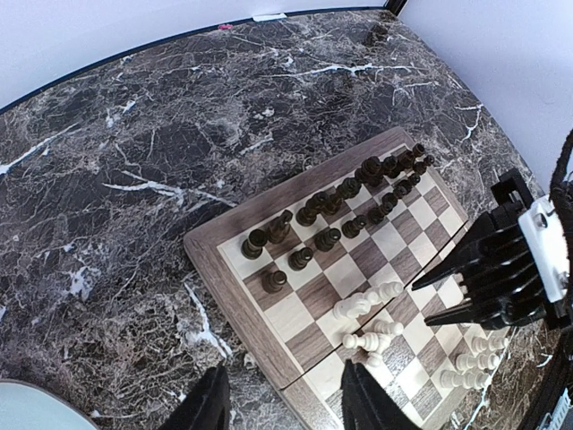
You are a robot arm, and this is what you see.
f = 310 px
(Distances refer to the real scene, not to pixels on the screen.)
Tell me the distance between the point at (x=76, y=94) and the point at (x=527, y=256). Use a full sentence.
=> Measured in 3D, the distance from the point at (x=76, y=94) to the point at (x=527, y=256) is 415 millimetres.
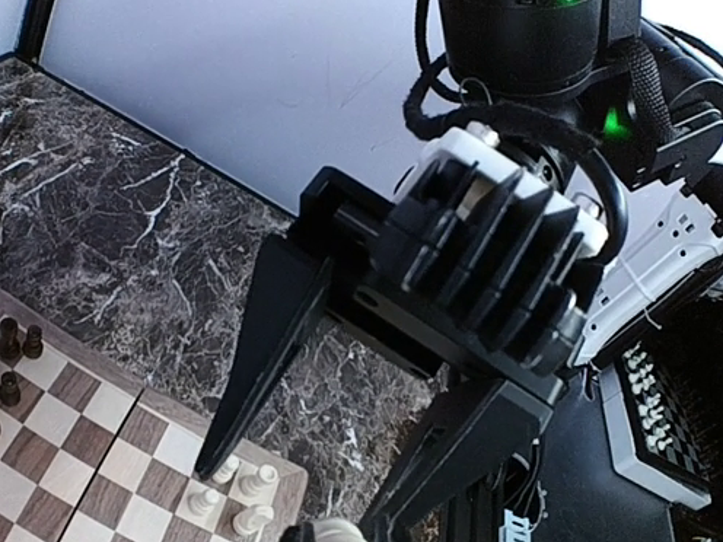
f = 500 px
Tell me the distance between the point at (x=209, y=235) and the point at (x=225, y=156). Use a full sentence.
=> Measured in 3D, the distance from the point at (x=209, y=235) to the point at (x=225, y=156) is 193 millimetres.
